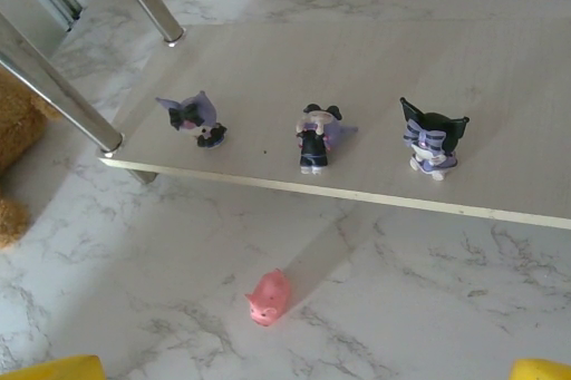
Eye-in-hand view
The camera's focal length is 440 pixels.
What width must the gripper clear to close on the small pink pig toy at (270, 296) (cm)?
Just about 4.4 centimeters.
How far is it from the small pink pig toy at (270, 296) over to the purple figurine at (193, 117) (cm)?
I get 16.9 centimeters.
Estimate the distance from the camera to the small pink pig toy at (270, 296). Measure in cm.
It's about 38.0 centimeters away.
